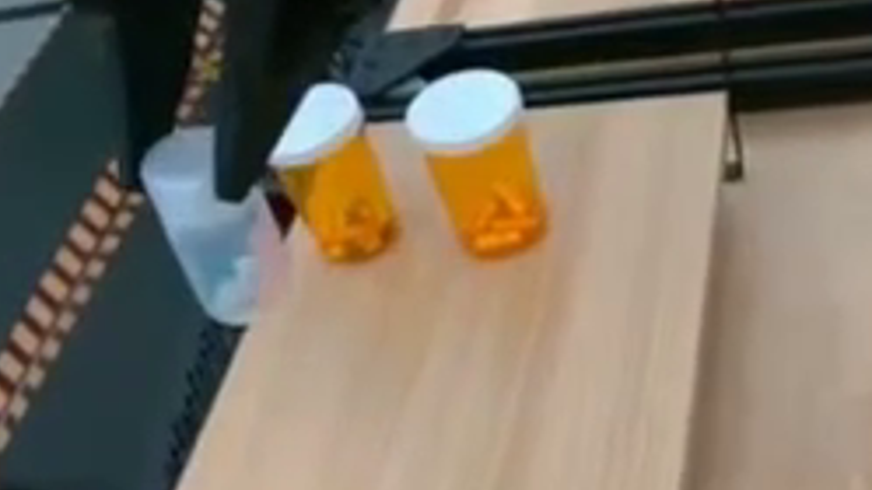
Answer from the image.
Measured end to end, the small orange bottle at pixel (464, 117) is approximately 7.4 cm.
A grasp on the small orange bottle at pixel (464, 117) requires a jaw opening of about 4.0 cm.
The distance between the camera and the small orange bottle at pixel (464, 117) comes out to 43.5 cm.
